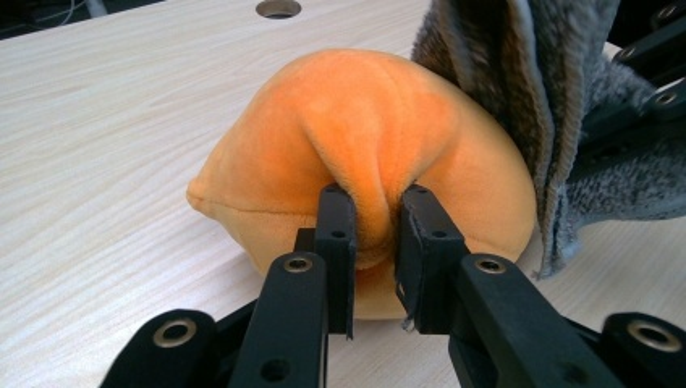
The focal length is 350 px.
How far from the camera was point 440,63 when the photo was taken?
14.2cm

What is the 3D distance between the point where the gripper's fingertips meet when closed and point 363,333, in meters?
0.091

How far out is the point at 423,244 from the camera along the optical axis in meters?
0.075

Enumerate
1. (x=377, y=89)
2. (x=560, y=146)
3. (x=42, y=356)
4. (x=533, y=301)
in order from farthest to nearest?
(x=42, y=356) → (x=560, y=146) → (x=377, y=89) → (x=533, y=301)

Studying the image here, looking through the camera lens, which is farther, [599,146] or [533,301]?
[599,146]

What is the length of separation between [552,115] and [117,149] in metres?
0.267

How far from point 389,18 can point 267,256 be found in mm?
351

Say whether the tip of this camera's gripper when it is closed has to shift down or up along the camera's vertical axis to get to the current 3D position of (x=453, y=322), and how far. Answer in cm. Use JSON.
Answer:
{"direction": "down", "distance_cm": 2.0}

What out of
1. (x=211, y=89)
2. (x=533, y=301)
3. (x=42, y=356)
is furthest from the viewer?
(x=211, y=89)

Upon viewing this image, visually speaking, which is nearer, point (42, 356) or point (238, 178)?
point (238, 178)

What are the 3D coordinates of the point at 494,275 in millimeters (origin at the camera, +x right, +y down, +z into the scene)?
(29, 16, 67)

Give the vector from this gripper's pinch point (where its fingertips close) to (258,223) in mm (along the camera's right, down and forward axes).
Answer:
(-37, 2, 1)

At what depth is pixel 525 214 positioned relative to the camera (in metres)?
0.120

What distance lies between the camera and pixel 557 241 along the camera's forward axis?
5.96 inches

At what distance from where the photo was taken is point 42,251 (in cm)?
19.8

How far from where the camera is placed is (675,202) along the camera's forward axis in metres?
0.135

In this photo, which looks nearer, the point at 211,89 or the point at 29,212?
the point at 29,212

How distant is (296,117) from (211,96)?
0.749 feet

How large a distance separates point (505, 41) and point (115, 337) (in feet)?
0.705

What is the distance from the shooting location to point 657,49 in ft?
0.458

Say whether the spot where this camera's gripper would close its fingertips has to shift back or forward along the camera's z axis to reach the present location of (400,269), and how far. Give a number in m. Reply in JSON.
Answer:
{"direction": "back", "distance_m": 0.022}

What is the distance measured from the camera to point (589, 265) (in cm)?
20.8

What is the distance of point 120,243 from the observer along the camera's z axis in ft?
0.667

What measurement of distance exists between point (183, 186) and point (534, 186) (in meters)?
0.204

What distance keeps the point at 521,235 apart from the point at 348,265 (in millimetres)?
77

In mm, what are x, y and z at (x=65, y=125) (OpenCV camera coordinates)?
(-210, -52, 263)

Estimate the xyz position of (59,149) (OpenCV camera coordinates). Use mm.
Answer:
(-202, -32, 247)
